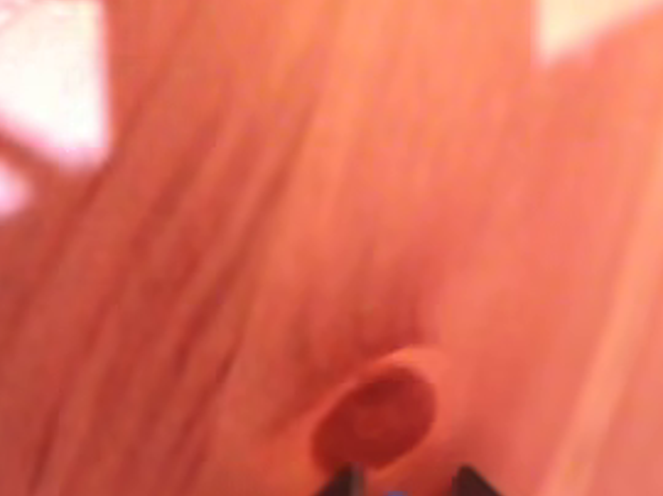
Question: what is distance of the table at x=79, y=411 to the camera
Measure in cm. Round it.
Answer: Somewhere near 13 centimeters.

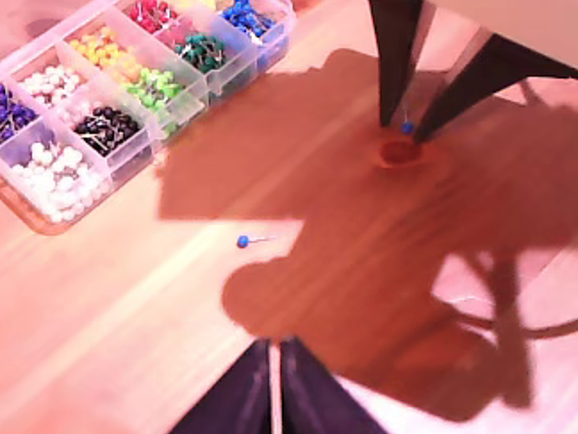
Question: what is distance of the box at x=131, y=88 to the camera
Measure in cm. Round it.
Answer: Somewhere near 30 centimeters.

